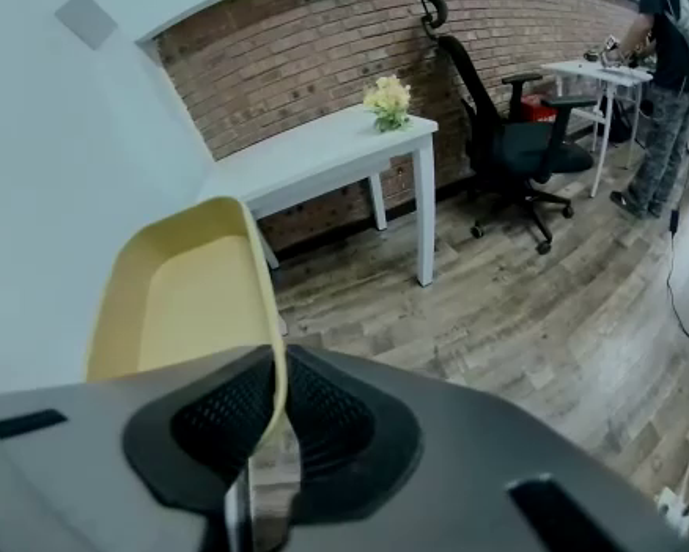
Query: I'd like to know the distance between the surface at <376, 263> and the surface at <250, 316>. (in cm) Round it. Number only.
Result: 123
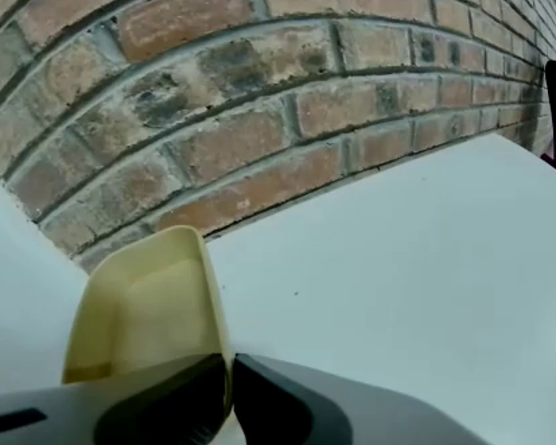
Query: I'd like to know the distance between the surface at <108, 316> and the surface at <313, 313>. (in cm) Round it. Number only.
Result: 17
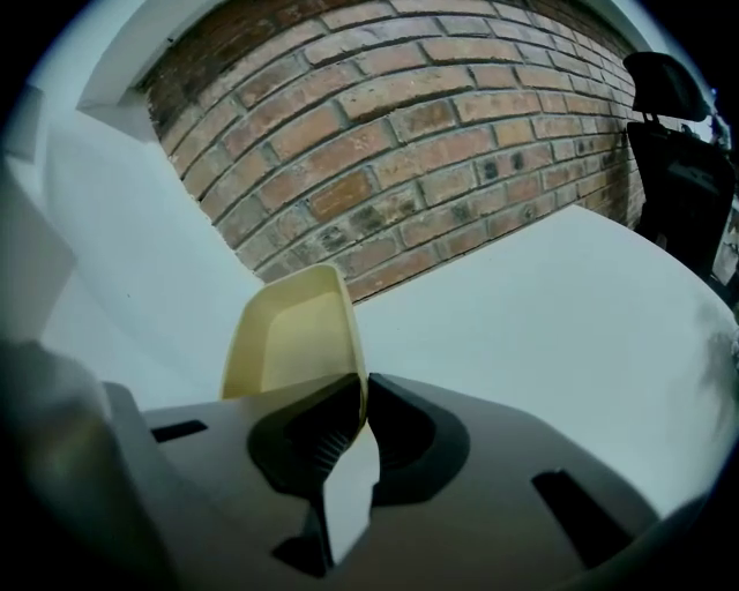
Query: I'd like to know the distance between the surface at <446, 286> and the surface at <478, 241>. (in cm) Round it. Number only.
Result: 14
